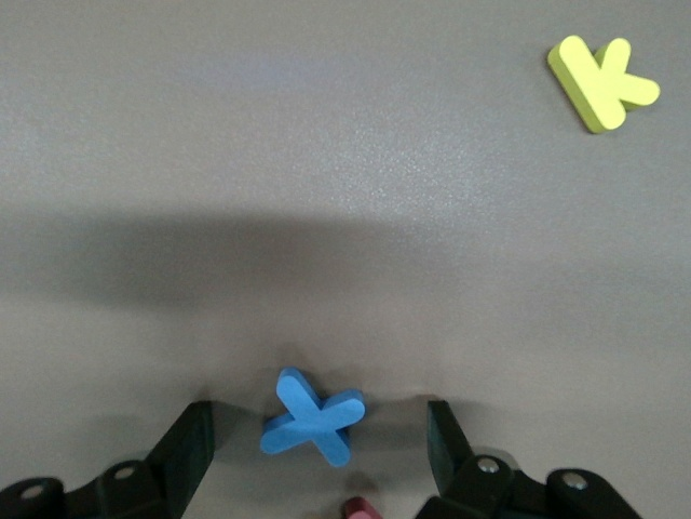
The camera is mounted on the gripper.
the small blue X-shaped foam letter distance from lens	14 cm
